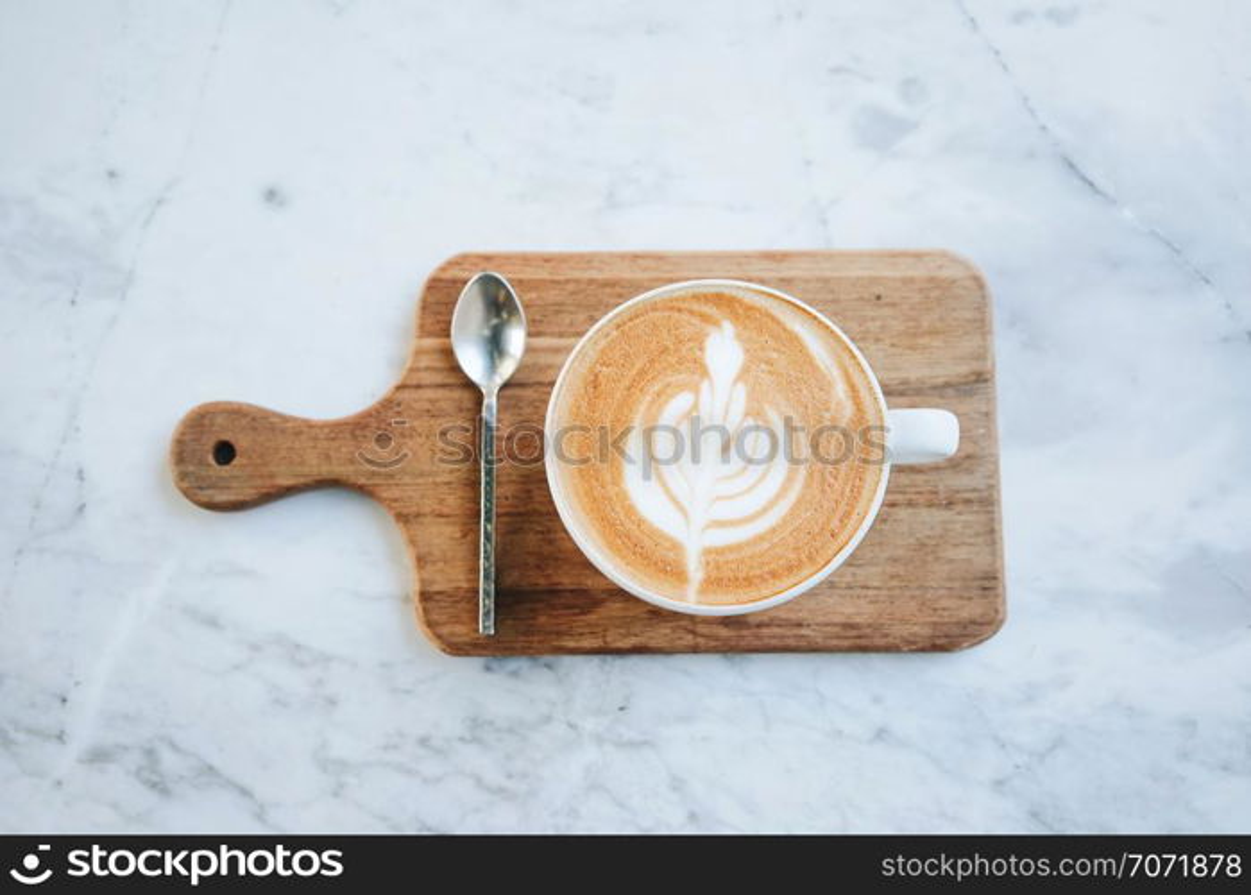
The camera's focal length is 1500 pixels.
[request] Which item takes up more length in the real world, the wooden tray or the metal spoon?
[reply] The wooden tray
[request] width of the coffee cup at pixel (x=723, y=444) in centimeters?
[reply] 11.4 cm
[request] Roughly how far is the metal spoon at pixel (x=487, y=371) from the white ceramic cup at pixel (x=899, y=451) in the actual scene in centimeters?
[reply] 15.6 cm
